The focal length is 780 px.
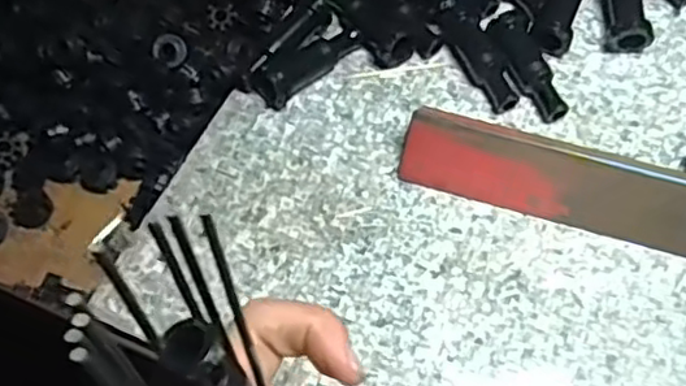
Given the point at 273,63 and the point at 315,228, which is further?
the point at 273,63

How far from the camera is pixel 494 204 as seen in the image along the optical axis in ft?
1.30

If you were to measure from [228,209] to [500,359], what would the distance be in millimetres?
153

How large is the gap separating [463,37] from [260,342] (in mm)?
267

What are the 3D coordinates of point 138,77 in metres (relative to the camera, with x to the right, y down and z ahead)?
(-0.116, -0.065, 0.447)

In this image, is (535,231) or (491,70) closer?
(535,231)

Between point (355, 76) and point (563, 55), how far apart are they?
4.74 inches

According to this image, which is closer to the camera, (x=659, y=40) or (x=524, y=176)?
(x=524, y=176)

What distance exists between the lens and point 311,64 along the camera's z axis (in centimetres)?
44.4

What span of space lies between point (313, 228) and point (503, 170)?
0.10 m

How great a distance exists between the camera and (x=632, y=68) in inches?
17.52

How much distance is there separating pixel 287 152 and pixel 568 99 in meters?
0.16

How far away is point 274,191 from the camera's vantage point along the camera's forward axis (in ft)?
1.33

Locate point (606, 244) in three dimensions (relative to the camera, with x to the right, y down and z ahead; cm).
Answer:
(13.0, 2.6, 38.3)

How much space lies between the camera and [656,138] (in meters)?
0.42

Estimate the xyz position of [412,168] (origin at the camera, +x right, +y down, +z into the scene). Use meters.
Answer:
(0.036, -0.013, 0.405)

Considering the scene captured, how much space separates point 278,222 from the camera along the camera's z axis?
0.39 m

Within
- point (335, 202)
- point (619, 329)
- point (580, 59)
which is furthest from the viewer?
point (580, 59)

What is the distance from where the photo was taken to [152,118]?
0.44m

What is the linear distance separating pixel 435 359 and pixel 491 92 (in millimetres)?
157

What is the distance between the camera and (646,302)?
1.201ft

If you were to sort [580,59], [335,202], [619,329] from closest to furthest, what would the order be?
1. [619,329]
2. [335,202]
3. [580,59]

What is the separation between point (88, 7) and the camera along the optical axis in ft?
1.48
